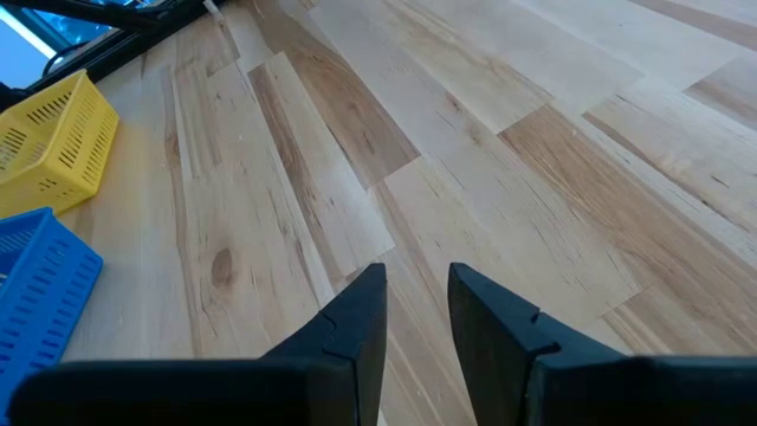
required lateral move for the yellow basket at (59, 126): left
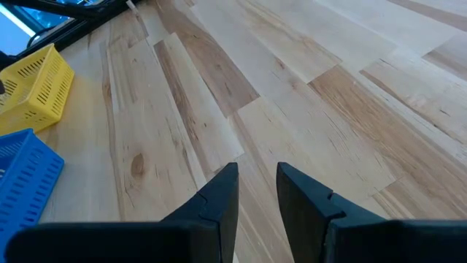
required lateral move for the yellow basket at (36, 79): left
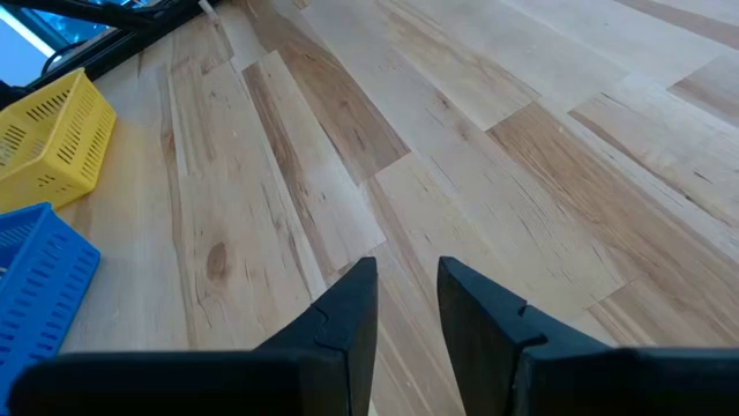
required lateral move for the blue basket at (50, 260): left
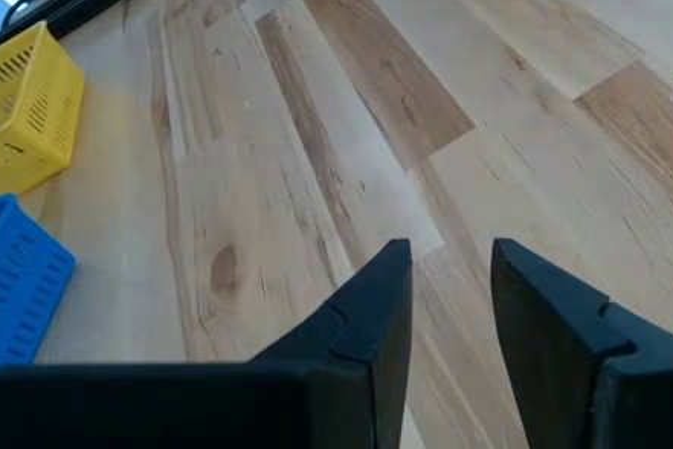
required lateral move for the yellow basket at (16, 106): left
